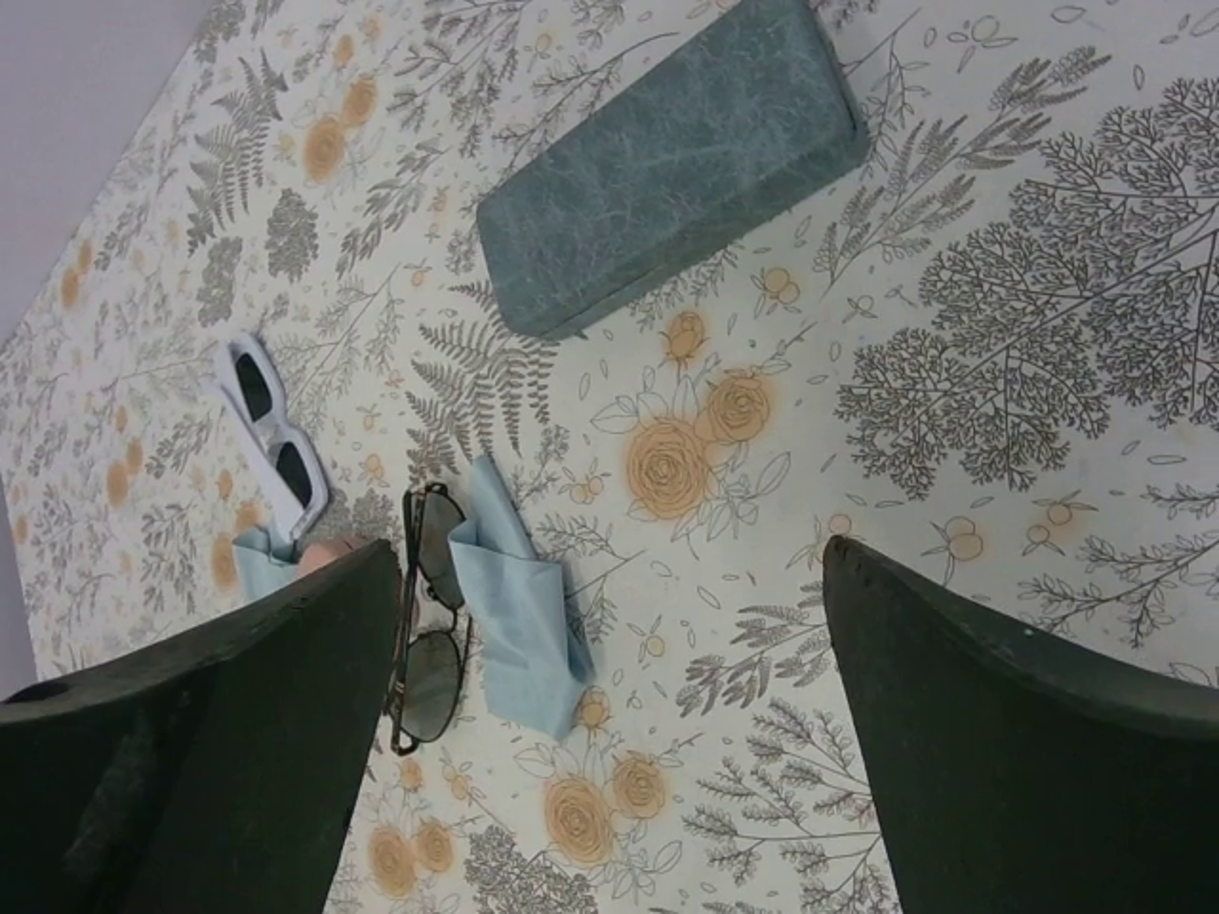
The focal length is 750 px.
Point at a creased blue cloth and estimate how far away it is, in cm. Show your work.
Pixel: (539, 667)
Endpoints: (486, 458), (552, 736)
Apparent size = sqrt((552 - 486)^2 + (736 - 458)^2) = 286 px
Physical size ≈ 13.6 cm
Distance = focal length * physical size / apparent size = 750 * 13.6 / 286 = 35.7 cm
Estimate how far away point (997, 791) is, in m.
0.083
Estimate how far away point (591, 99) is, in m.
0.343
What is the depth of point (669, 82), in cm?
27.8
